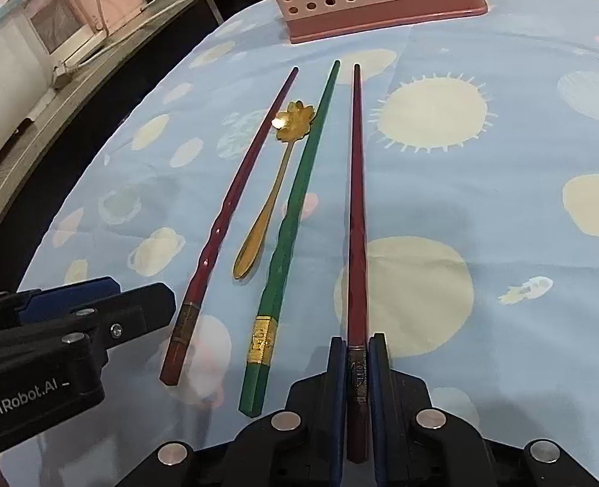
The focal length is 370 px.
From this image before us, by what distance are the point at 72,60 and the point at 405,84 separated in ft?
1.895

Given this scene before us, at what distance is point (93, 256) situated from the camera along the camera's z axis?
0.796ft

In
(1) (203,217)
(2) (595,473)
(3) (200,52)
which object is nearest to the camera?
(2) (595,473)

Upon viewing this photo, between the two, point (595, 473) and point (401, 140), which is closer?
point (595, 473)

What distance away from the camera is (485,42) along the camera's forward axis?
0.204 m

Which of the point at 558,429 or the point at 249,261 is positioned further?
the point at 249,261

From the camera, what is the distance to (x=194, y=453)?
2.65 inches

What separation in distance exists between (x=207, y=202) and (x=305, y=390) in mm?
150

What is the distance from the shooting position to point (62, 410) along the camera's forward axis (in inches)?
2.93

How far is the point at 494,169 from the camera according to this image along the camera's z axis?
14.5 centimetres

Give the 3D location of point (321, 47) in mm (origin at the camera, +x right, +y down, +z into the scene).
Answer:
(13, -168, 284)

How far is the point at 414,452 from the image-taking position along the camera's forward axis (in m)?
0.066

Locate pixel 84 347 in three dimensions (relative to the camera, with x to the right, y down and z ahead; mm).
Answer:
(-60, 27, 85)

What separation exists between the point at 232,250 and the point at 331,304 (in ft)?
0.210

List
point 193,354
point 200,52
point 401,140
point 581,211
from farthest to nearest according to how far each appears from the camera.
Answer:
point 200,52 → point 401,140 → point 193,354 → point 581,211

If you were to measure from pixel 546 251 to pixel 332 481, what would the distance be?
111 mm

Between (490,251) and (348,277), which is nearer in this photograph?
(490,251)

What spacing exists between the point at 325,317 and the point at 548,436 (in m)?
0.093

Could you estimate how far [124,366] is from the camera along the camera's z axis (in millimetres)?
171

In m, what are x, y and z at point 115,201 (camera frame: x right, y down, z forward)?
(-0.151, -0.034, 0.272)

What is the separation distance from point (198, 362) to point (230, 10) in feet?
2.455

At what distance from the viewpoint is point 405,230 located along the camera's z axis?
14.8 centimetres

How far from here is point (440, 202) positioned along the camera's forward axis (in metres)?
0.148
